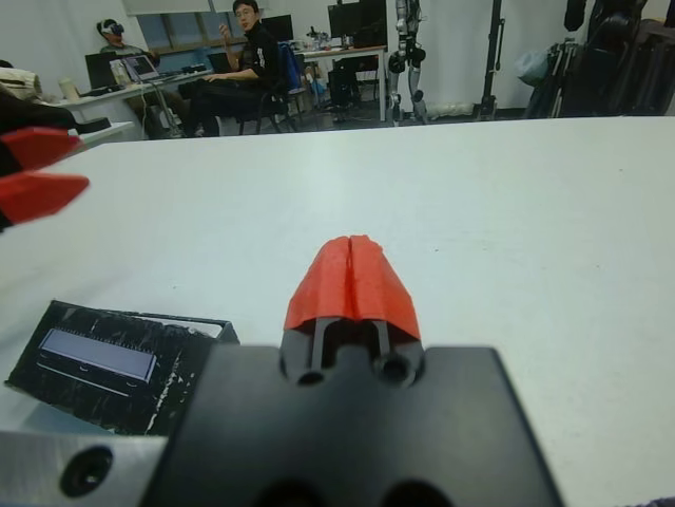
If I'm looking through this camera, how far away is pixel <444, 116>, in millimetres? ~2893 mm
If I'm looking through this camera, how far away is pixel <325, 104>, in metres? ~3.464 m
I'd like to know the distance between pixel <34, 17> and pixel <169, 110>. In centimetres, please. ~110.6 cm
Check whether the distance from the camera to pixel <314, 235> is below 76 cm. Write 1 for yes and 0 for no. 1
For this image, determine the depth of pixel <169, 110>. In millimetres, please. ~2725 mm
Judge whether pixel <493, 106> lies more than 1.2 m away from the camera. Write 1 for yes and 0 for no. 1
